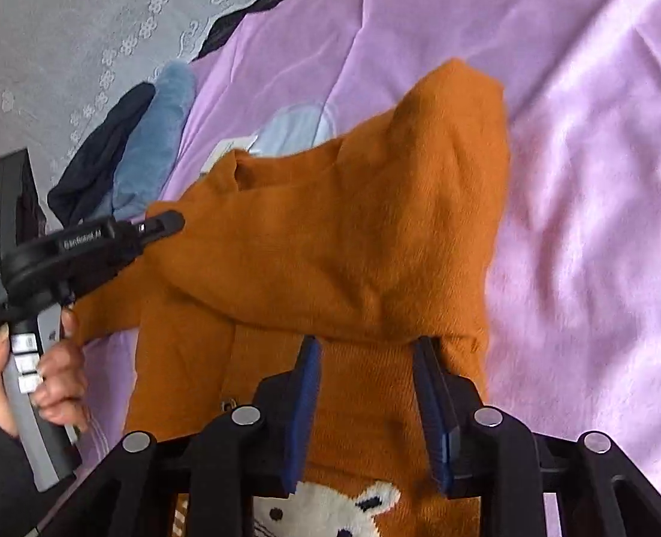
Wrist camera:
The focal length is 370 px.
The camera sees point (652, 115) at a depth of 0.115 m.
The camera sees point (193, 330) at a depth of 0.243 m.
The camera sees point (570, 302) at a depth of 0.120 m.
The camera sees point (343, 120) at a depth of 0.264 m.
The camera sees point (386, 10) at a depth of 0.299 m.
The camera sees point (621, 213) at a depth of 0.117 m.
